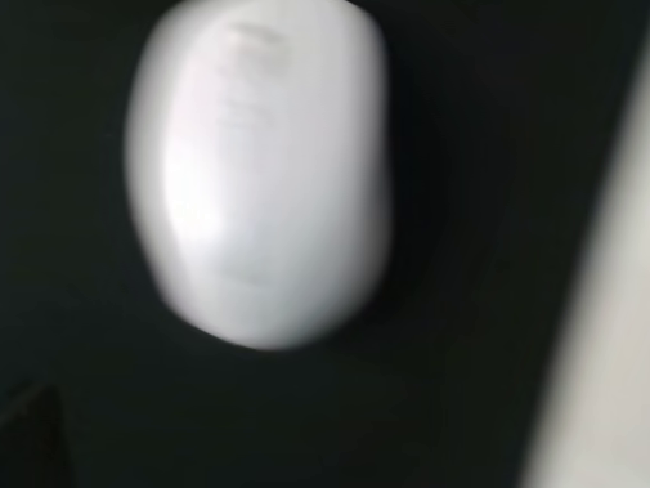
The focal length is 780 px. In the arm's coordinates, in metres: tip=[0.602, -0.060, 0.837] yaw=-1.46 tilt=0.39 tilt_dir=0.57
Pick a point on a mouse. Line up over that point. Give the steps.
Mouse: pixel (259, 160)
Going straight down, the gripper lands at: (407, 278)
Offset right in the picture ≈ -0.039 m
Offset up in the picture ≈ 0.037 m
Picture right, in the arm's axes = (cos(yaw), sin(yaw)) = (cos(-1.46), sin(-1.46)) = (0.111, -0.994)
Picture up, in the arm's axes = (-sin(yaw), cos(yaw)) = (0.994, 0.111)
Move = offset right * picture right + offset up * picture up = -0.039 * (0.111, -0.994) + 0.037 * (0.994, 0.111) = (0.032, 0.043) m
Target = tip + move = (0.602, -0.060) + (0.032, 0.043) = (0.634, -0.017) m
Length of the move = sqrt(0.032^2 + 0.043^2) = 0.054 m
Lined up to begin with (within 0.02 m)? 0.054 >= 0.02, so no
